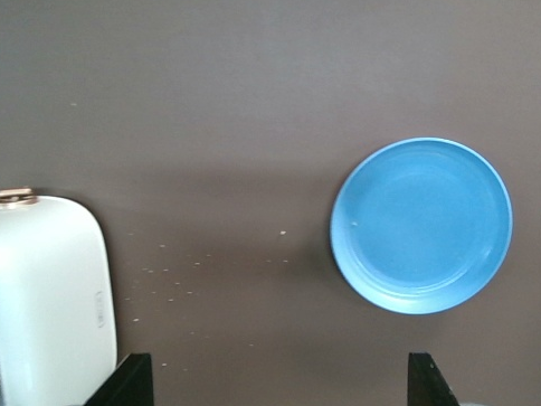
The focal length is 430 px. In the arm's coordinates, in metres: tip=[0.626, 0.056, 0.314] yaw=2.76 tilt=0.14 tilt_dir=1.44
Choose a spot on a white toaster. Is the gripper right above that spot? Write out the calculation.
White toaster: at (30, 305)
Where the gripper would land: (288, 190)
Offset right in the image: about -0.204 m
Offset up in the image: about -0.056 m
Image right, in the arm's axes = (cos(yaw), sin(yaw)) = (cos(2.76), sin(2.76)) = (-0.928, 0.372)
Image up, in the arm's axes = (-sin(yaw), cos(yaw)) = (-0.372, -0.928)
Move = offset right * image right + offset up * image up = -0.204 * (-0.928, 0.372) + (-0.056) * (-0.372, -0.928) = (0.210, -0.024) m
Target = tip + move = (0.626, 0.056) + (0.210, -0.024) = (0.836, 0.032) m
Distance to move = sqrt(0.210^2 + (-0.024)^2) = 0.211 m
Lined up (within 0.02 m)? 0.211 >= 0.02, so no
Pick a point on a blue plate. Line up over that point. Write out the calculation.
Blue plate: at (420, 224)
Where the gripper would land: (288, 190)
Offset right in the image: about 0.147 m
Offset up in the image: about -0.041 m
Image right, in the arm's axes = (cos(yaw), sin(yaw)) = (cos(2.76), sin(2.76)) = (-0.928, 0.372)
Image up, in the arm's axes = (-sin(yaw), cos(yaw)) = (-0.372, -0.928)
Move = offset right * image right + offset up * image up = 0.147 * (-0.928, 0.372) + (-0.041) * (-0.372, -0.928) = (-0.121, 0.093) m
Target = tip + move = (0.626, 0.056) + (-0.121, 0.093) = (0.505, 0.149) m
Distance to move = sqrt((-0.121)^2 + 0.093^2) = 0.153 m
Lined up to begin with (within 0.02 m)? 0.153 >= 0.02, so no
